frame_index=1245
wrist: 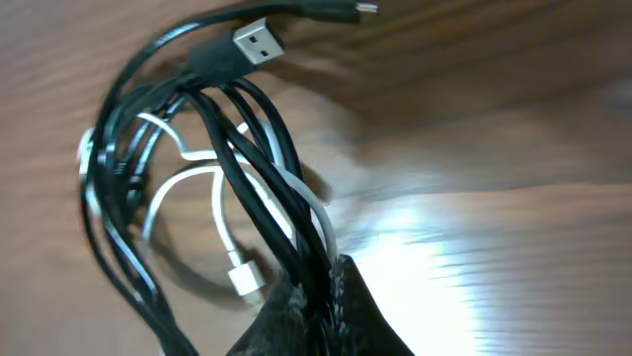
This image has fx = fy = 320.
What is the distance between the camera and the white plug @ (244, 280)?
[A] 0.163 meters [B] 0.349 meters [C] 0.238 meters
A
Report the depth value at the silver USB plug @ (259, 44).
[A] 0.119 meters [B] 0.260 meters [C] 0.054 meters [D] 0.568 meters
A
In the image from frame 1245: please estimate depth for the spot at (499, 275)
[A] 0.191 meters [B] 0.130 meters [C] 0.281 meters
B
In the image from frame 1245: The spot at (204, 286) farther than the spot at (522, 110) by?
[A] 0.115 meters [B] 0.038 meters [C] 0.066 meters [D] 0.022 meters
C
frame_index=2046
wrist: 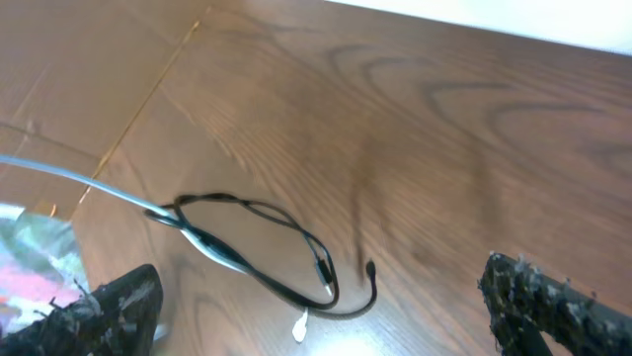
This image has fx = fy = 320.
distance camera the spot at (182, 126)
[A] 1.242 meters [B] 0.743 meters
B
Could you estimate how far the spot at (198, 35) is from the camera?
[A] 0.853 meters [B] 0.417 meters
A
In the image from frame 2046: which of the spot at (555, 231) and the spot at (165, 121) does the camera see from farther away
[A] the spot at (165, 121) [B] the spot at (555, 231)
A
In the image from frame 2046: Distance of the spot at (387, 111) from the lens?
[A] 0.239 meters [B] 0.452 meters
B
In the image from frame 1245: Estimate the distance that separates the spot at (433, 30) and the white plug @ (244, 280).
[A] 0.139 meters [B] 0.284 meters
A
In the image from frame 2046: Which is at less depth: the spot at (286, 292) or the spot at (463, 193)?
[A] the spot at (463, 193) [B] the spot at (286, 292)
A
